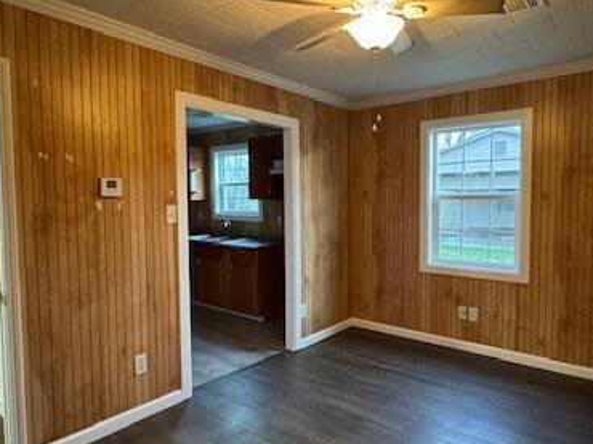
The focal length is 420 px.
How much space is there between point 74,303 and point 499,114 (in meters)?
3.53

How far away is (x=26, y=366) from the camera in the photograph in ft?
7.38

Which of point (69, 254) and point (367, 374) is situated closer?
point (69, 254)

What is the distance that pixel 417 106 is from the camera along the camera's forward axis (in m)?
4.10

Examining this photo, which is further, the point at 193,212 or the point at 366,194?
the point at 193,212

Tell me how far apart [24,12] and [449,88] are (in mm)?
3240

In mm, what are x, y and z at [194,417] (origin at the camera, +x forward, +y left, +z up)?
(2780, 670, -1297)

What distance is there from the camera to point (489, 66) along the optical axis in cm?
325

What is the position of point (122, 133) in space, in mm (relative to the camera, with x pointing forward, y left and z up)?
(2628, 1066, 541)

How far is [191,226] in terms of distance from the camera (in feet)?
21.9

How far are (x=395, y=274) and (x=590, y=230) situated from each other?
177 centimetres

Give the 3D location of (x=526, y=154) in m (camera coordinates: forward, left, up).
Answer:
(3.48, -1.94, 0.56)

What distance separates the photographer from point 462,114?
3813 mm

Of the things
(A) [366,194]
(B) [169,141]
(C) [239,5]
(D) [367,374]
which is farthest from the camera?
(A) [366,194]

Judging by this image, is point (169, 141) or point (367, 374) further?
point (367, 374)

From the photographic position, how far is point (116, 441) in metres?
2.51

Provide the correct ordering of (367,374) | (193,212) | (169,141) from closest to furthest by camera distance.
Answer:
(169,141)
(367,374)
(193,212)

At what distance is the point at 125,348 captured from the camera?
269 cm

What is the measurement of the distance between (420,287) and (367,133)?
1705mm

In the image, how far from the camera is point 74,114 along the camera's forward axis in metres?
2.41

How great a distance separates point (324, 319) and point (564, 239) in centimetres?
231

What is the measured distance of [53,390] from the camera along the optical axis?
2.36m

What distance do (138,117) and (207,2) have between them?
0.86 m
